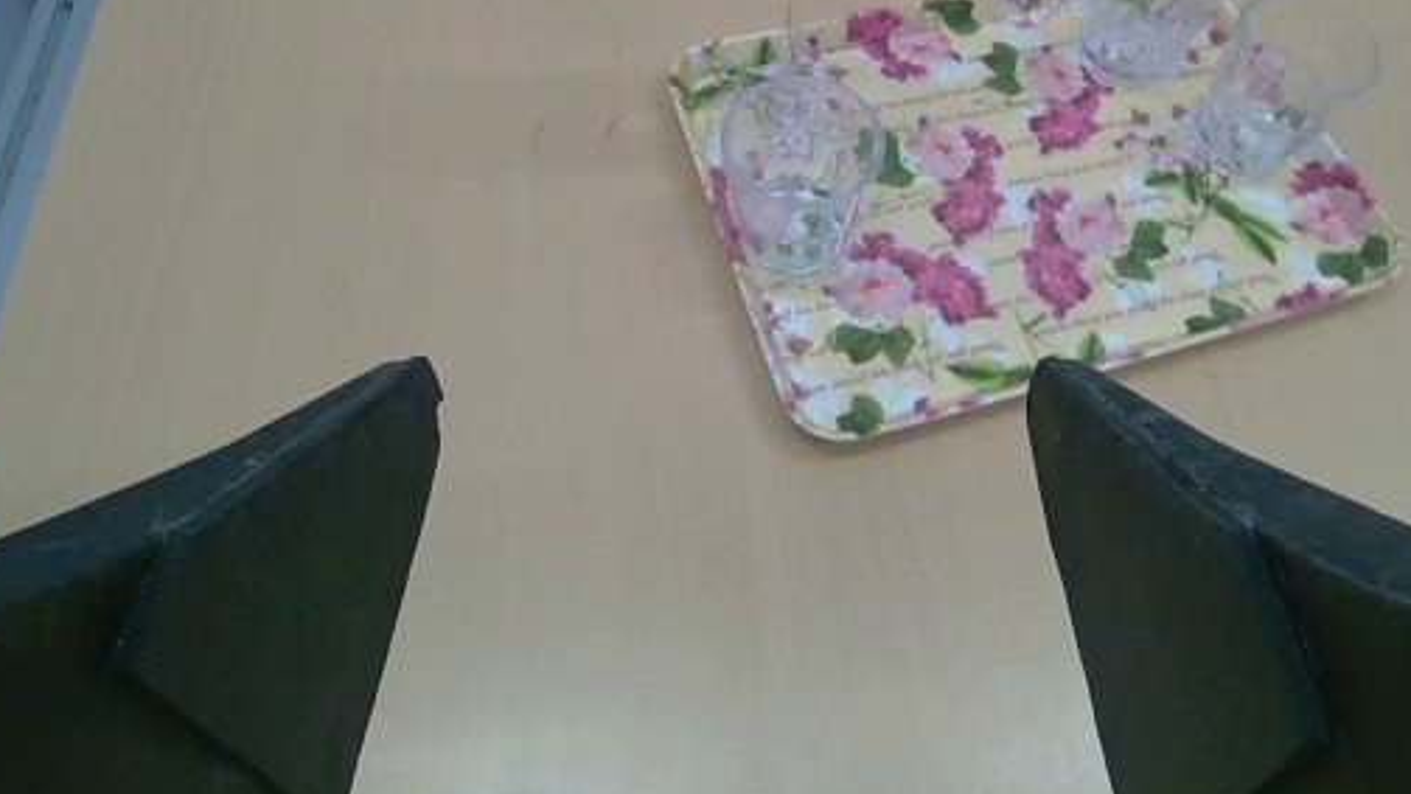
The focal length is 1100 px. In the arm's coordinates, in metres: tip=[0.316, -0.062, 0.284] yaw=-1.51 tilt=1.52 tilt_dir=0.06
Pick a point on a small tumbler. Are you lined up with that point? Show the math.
Small tumbler: pixel (1303, 54)
Going straight down, the gripper lands at: (714, 778)
Gap right in the image: about 0.263 m
Gap up in the image: about 0.297 m
Image right, in the arm's axes = (cos(yaw), sin(yaw)) = (cos(-1.51), sin(-1.51)) = (0.061, -0.998)
Image up, in the arm's axes = (-sin(yaw), cos(yaw)) = (0.998, 0.061)
Move = gap right * image right + gap up * image up = 0.263 * (0.061, -0.998) + 0.297 * (0.998, 0.061) = (0.312, -0.244) m
Target = tip + move = (0.316, -0.062) + (0.312, -0.244) = (0.628, -0.306) m
Distance to move = sqrt(0.312^2 + (-0.244)^2) = 0.396 m
Lined up (within 0.02 m)? 0.396 >= 0.02, so no
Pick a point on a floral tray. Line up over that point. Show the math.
Floral tray: pixel (1044, 217)
Going straight down, the gripper lands at: (714, 778)
Gap right in the image: about 0.142 m
Gap up in the image: about 0.233 m
Image right, in the arm's axes = (cos(yaw), sin(yaw)) = (cos(-1.51), sin(-1.51)) = (0.061, -0.998)
Image up, in the arm's axes = (-sin(yaw), cos(yaw)) = (0.998, 0.061)
Move = gap right * image right + gap up * image up = 0.142 * (0.061, -0.998) + 0.233 * (0.998, 0.061) = (0.241, -0.128) m
Target = tip + move = (0.316, -0.062) + (0.241, -0.128) = (0.557, -0.190) m
Distance to move = sqrt(0.241^2 + (-0.128)^2) = 0.273 m
Lined up to begin with (within 0.02 m)? 0.273 >= 0.02, so no
